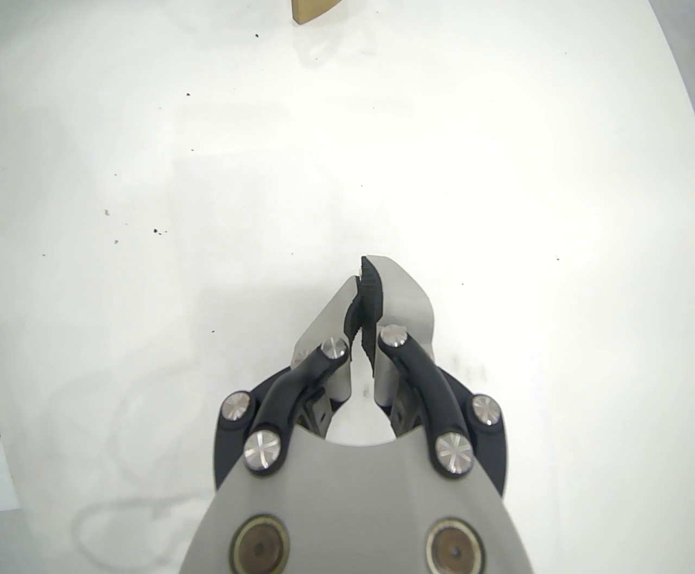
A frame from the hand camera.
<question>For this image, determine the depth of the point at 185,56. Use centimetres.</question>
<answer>15.3 cm</answer>
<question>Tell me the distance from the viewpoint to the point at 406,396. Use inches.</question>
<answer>3.1 in</answer>
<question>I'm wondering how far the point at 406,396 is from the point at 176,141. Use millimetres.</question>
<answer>179 mm</answer>
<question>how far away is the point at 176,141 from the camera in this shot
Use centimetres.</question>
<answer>14.7 cm</answer>
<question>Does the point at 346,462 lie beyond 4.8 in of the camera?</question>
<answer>No</answer>
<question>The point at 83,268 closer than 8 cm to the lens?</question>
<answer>No</answer>
